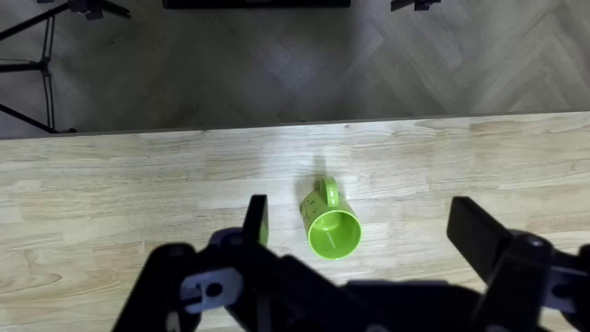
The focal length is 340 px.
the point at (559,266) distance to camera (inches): 4.4
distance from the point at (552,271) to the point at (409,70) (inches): 53.7
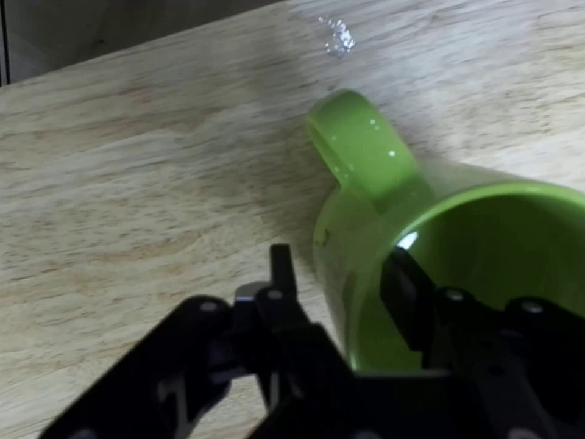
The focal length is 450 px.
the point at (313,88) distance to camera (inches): 7.9
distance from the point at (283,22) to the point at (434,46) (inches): 2.6
